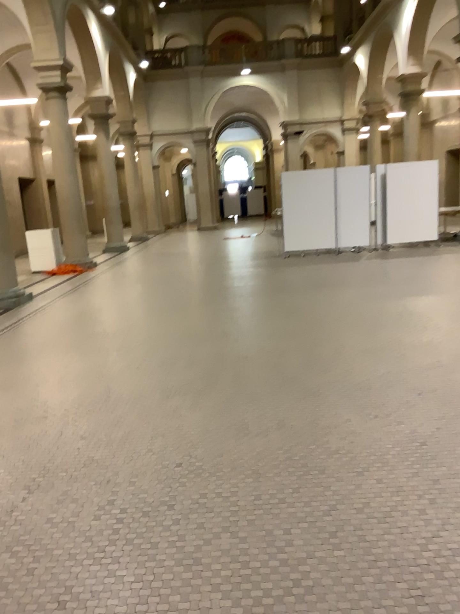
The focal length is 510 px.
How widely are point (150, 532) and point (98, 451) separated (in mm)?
921

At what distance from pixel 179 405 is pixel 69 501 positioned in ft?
4.01

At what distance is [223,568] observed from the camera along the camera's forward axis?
208 cm

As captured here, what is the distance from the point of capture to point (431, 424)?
3152 millimetres

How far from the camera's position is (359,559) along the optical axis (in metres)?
2.07

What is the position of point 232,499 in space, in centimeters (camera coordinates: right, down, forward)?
(2, 99, 254)

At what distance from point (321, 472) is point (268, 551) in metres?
0.67

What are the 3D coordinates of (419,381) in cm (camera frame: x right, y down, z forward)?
(144, 61, 385)

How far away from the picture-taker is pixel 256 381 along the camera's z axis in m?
4.08

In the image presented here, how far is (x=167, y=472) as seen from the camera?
9.25 ft

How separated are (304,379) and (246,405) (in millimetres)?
645

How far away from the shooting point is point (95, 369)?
464 cm

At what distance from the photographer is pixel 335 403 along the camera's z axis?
3574mm

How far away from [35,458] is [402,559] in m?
2.15

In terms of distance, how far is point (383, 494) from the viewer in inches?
97.9

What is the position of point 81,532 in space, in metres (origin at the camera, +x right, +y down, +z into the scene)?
(-0.68, 1.07, 2.36)

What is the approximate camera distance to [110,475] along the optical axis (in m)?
2.84
